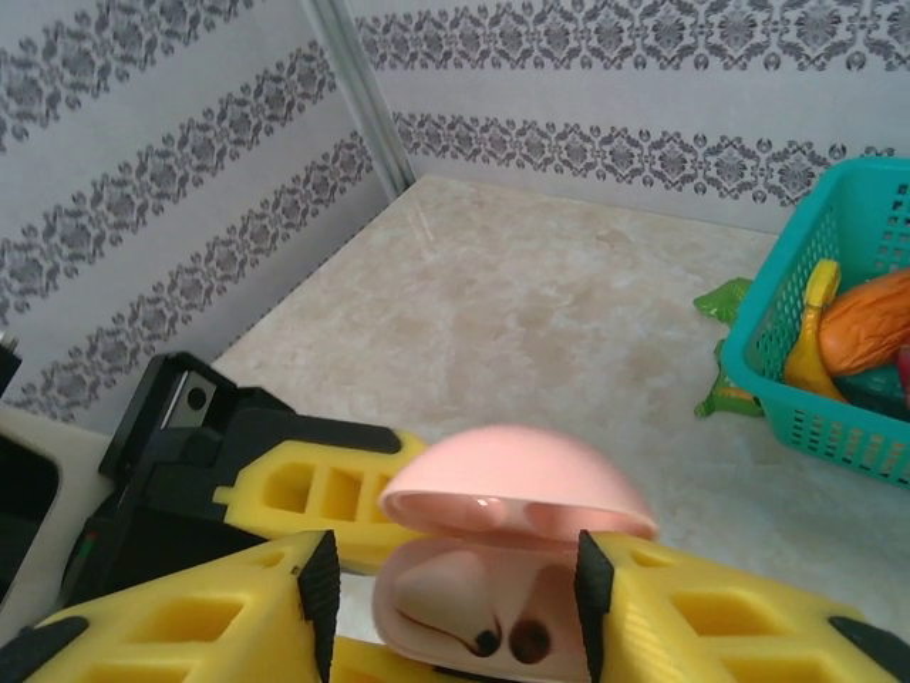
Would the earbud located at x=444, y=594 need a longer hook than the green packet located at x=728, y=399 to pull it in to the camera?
no
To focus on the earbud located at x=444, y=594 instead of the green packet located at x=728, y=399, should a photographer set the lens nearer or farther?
nearer
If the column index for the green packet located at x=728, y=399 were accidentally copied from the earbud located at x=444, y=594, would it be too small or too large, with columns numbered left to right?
too small
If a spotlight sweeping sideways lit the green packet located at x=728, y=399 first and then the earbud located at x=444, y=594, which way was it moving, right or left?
left
